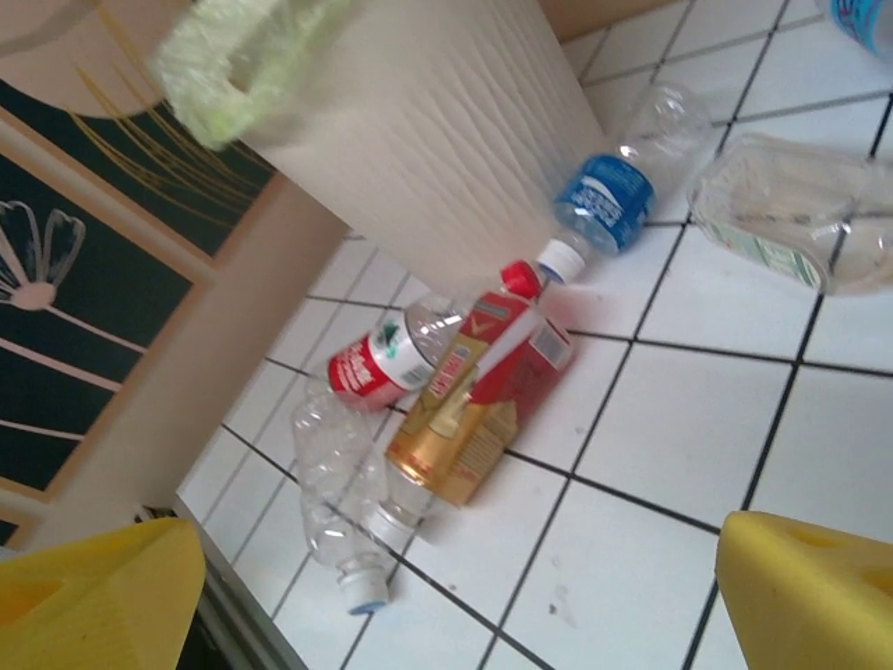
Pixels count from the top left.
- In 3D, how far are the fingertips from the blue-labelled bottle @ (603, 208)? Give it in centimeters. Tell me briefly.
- Distance from the claw tips to the blue-labelled bottle @ (603, 208) is estimated at 33.1 cm.
